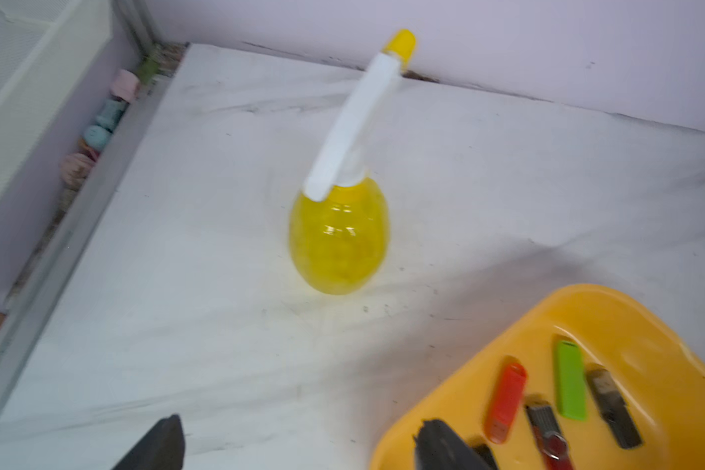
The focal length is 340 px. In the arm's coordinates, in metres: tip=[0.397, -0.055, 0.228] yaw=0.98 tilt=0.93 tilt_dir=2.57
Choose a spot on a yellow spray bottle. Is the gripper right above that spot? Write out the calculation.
Yellow spray bottle: pixel (338, 238)
Where the gripper would land: (313, 428)
Gap right in the picture ~ 0.021 m
Gap up in the picture ~ 0.115 m
Picture right, in the arm's axes = (cos(yaw), sin(yaw)) = (cos(0.98), sin(0.98)) = (0.557, 0.830)
Picture up, in the arm's axes = (-sin(yaw), cos(yaw)) = (-0.830, 0.557)
Move = gap right * picture right + gap up * picture up = 0.021 * (0.557, 0.830) + 0.115 * (-0.830, 0.557) = (-0.084, 0.081) m
New position = tip + move = (0.397, -0.055) + (-0.084, 0.081) = (0.313, 0.026) m
Distance to move = sqrt((-0.084)**2 + 0.081**2) = 0.117 m
Lined up (within 0.02 m)? 0.117 >= 0.02, so no
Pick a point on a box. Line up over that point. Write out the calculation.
Box: pixel (703, 451)
Where the gripper would land: (313, 428)
Gap right in the picture ~ 0.283 m
Gap up in the picture ~ -0.015 m
Picture right, in the arm's axes = (cos(yaw), sin(yaw)) = (cos(0.98), sin(0.98)) = (0.557, 0.830)
Picture up, in the arm's axes = (-sin(yaw), cos(yaw)) = (-0.830, 0.557)
Move = gap right * picture right + gap up * picture up = 0.283 * (0.557, 0.830) + (-0.015) * (-0.830, 0.557) = (0.170, 0.227) m
New position = tip + move = (0.397, -0.055) + (0.170, 0.227) = (0.567, 0.172) m
Distance to move = sqrt(0.170**2 + 0.227**2) = 0.284 m
Lined up already (within 0.02 m)? 0.284 >= 0.02, so no
